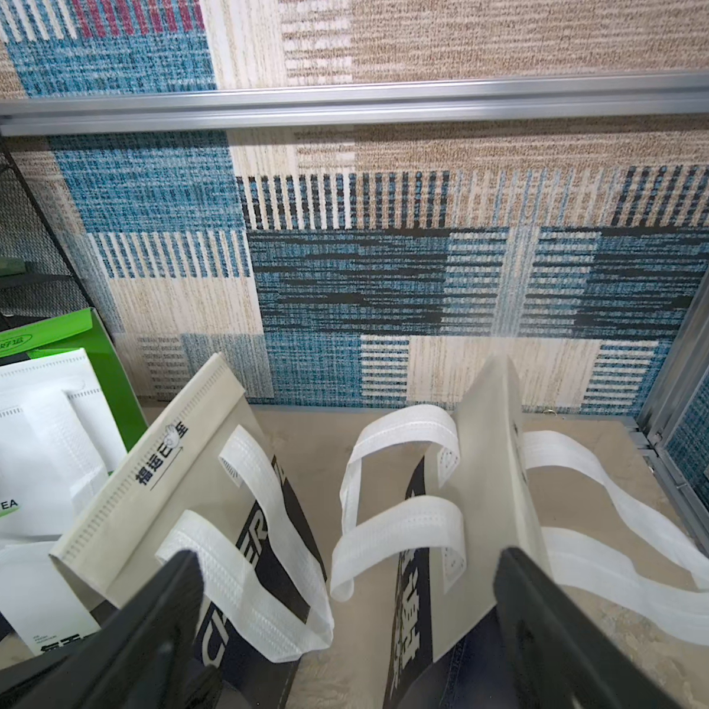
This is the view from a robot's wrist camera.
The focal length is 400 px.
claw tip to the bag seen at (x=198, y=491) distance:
15.4 cm
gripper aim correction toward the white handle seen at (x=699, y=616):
17.6 cm right / 11.4 cm down
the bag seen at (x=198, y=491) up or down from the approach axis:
down
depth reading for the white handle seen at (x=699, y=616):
20.1 cm
